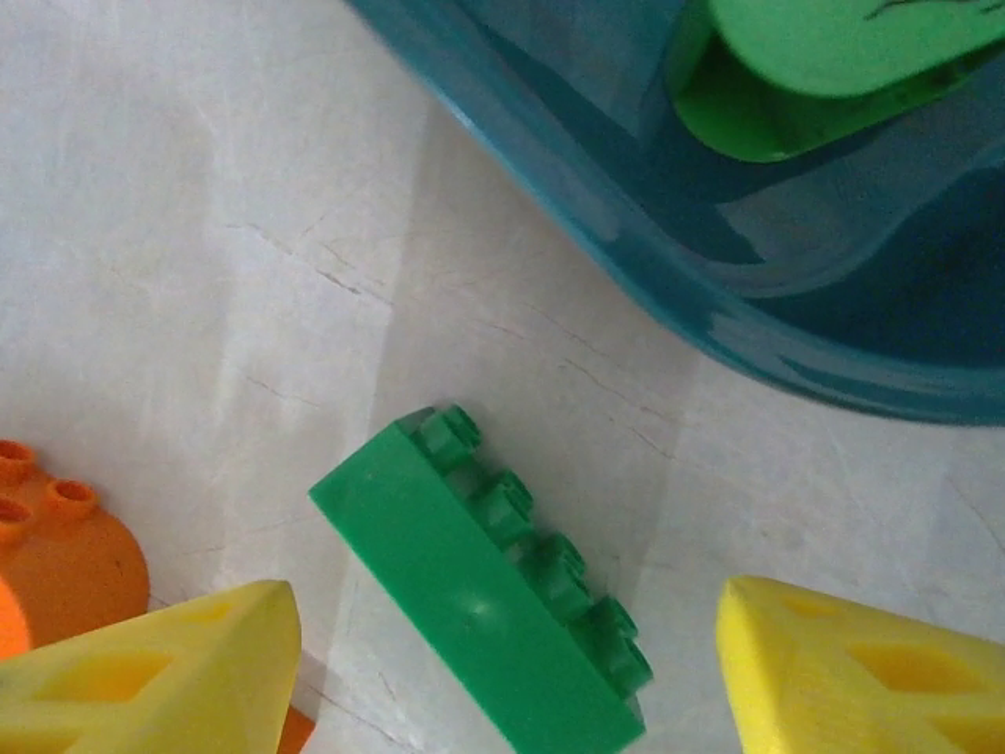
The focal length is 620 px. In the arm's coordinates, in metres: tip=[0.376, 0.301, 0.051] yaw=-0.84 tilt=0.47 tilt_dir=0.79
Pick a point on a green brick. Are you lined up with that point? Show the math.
Green brick: at (479, 581)
Going straight down, the gripper lands at: (506, 588)
Error right in the picture ~ -0.005 m
Error up in the picture ~ 0.000 m
Picture right, in the arm's axes = (cos(yaw), sin(yaw)) = (cos(-0.84), sin(-0.84)) = (0.667, -0.745)
Picture up, in the arm's axes = (-sin(yaw), cos(yaw)) = (0.745, 0.667)
Move = error right * picture right + error up * picture up = -0.005 * (0.667, -0.745) + 0.000 * (0.745, 0.667) = (-0.003, 0.004) m
New position = tip + move = (0.376, 0.301) + (-0.003, 0.004) = (0.373, 0.305) m
Distance to move = sqrt((-0.003)**2 + 0.004**2) = 0.005 m
Lined up (within 0.02 m)? 0.005 < 0.02, so yes
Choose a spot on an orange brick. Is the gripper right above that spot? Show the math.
Orange brick: at (55, 550)
Going straight down, the gripper lands at: (506, 588)
Error right in the picture ~ -0.085 m
Error up in the picture ~ 0.004 m
Picture right, in the arm's axes = (cos(yaw), sin(yaw)) = (cos(-0.84), sin(-0.84)) = (0.667, -0.745)
Picture up, in the arm's axes = (-sin(yaw), cos(yaw)) = (0.745, 0.667)
Move = error right * picture right + error up * picture up = -0.085 * (0.667, -0.745) + 0.004 * (0.745, 0.667) = (-0.054, 0.066) m
New position = tip + move = (0.376, 0.301) + (-0.054, 0.066) = (0.322, 0.367) m
Distance to move = sqrt((-0.054)**2 + 0.066**2) = 0.085 m
Lined up (within 0.02 m)? 0.085 >= 0.02, so no
